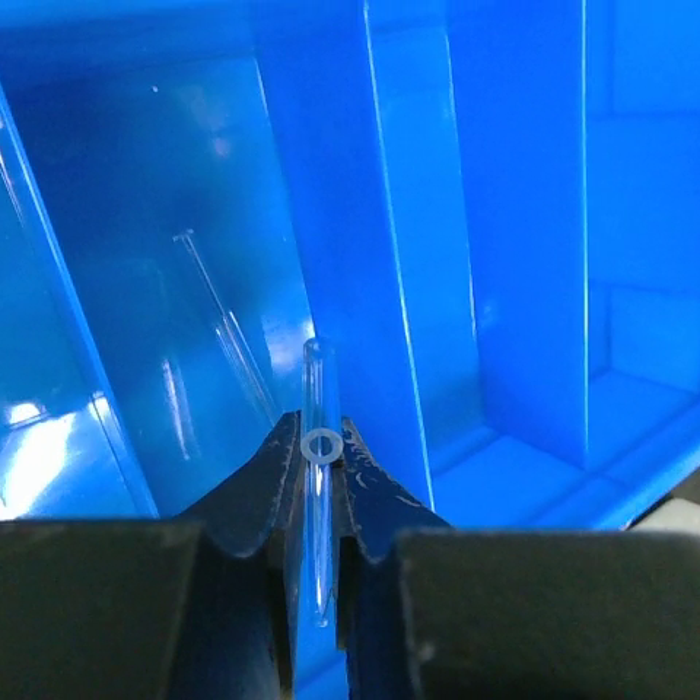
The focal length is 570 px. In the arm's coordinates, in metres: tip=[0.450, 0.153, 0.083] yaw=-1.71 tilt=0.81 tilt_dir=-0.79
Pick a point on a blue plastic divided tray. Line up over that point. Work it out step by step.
Blue plastic divided tray: pixel (511, 197)
Where the gripper would land: (220, 370)
Error right in the image: about 0.110 m
Error up in the image: about 0.061 m
Image right, in the arm's axes = (cos(yaw), sin(yaw)) = (cos(-1.71), sin(-1.71)) = (-0.139, -0.990)
Image up, in the arm's axes = (-sin(yaw), cos(yaw)) = (0.990, -0.139)
Move = error right * image right + error up * image up = 0.110 * (-0.139, -0.990) + 0.061 * (0.990, -0.139) = (0.045, -0.117) m
Target = tip + move = (0.450, 0.153) + (0.045, -0.117) = (0.495, 0.036) m
Distance to move = sqrt(0.045^2 + (-0.117)^2) = 0.125 m
Lined up before the move (within 0.02 m)? 0.125 >= 0.02, so no
